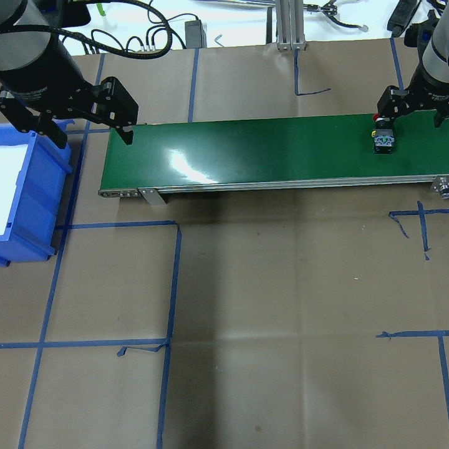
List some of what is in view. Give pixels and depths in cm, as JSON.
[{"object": "aluminium frame post", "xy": [290, 22], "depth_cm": 99.5}, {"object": "black power adapter", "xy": [196, 35], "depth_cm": 121.0}]
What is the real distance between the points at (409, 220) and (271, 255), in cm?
28.3
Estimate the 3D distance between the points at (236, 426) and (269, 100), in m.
0.688
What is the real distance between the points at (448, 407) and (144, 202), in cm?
69.4
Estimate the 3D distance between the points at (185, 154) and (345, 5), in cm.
70.0
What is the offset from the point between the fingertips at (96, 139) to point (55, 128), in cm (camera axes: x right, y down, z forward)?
-4.5, -1.0, -2.1
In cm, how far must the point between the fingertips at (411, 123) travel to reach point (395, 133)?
5.2
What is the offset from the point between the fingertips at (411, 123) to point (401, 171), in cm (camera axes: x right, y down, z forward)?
-1.4, 8.9, 2.0
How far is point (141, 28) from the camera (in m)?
1.225
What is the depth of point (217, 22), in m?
1.232
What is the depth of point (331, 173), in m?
0.841
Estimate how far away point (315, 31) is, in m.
1.207
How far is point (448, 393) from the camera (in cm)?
73.7
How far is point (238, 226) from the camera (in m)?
0.881
